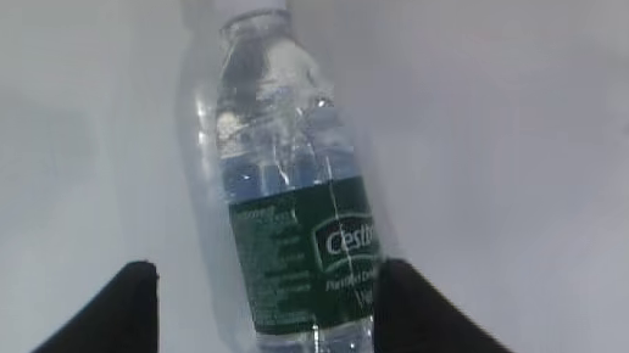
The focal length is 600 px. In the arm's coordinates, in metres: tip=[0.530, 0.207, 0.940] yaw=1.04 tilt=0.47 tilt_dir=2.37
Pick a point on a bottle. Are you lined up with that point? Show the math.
Bottle: at (294, 237)
Spot straight below the gripper: (219, 244)
Error right in the picture ≈ 0.025 m
Error up in the picture ≈ 0.007 m
Picture right, in the arm's axes = (cos(yaw), sin(yaw)) = (cos(1.04), sin(1.04)) = (0.506, 0.862)
Picture up, in the arm's axes = (-sin(yaw), cos(yaw)) = (-0.862, 0.506)
Move = error right × picture right + error up × picture up = 0.025 × (0.506, 0.862) + 0.007 × (-0.862, 0.506) = (0.007, 0.025) m
Target = tip + move = (0.530, 0.207) + (0.007, 0.025) = (0.537, 0.232) m
Distance to move = √(0.007² + 0.025²) = 0.026 m
Lined up (within 0.02 m)? 0.026 ≥ 0.02, so no
